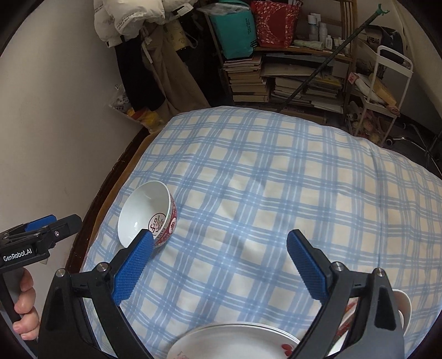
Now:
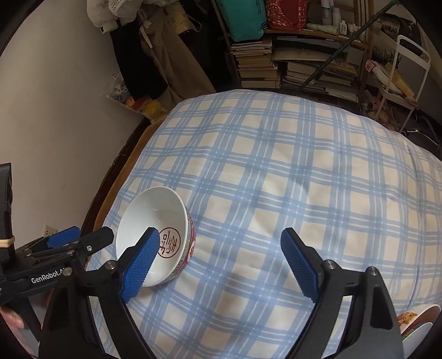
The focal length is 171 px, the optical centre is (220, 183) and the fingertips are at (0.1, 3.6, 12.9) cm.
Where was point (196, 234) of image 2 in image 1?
[177, 216]
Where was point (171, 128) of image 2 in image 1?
[165, 139]
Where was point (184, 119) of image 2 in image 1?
[176, 131]
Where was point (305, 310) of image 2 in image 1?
[260, 280]
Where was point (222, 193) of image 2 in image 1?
[199, 188]
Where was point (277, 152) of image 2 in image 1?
[243, 158]
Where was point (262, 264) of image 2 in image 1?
[224, 238]
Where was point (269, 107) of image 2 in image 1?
[243, 122]
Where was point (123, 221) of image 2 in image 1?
[123, 210]
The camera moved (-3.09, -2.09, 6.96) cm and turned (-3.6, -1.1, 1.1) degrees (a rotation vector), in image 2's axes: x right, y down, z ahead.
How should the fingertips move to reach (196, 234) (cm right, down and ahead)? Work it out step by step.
Same point in image 1: (177, 216)
Lens distortion: small
Without the rotation = (177, 216) rotated by (3.6, 1.1, -1.1) degrees = (181, 206)
Parallax in y = 206 − 234 = -28 px
Pixels from centre = 206 − 183 = 23 px
Depth = (focal length × move down − pixels from centre × move ahead) ÷ parallax = (171 × (-2.09) − 23 × 6.96) ÷ (-28) = (-357.39 − 160.08) ÷ (-28) = -517.47 ÷ (-28) = 18.5 cm
Right of the camera ≈ -2.7 cm
Down from the camera ≈ 5.8 cm
Offset = (right, down, depth) − fingertips = (-2.7, 5.8, 18.5) − (0.1, 3.6, 12.9) = (-2.8, 2.2, 5.6) cm
Is that point where the fingertips would close? no
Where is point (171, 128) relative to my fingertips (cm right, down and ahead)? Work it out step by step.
Same point in image 1: (165, 139)
Lens distortion: small
Without the rotation = (165, 139) rotated by (3.6, 1.1, -1.1) degrees = (167, 129)
Parallax in x = 167 − 171 = -4 px, too small to triangulate
Depth ≈ 31.9 cm
Right of the camera ≈ -9.8 cm
Down from the camera ≈ -10.9 cm
Offset = (right, down, depth) − fingertips = (-9.8, -10.9, 31.9) − (0.1, 3.6, 12.9) = (-9.9, -14.5, 19.0) cm
Is that point where the fingertips would close? no
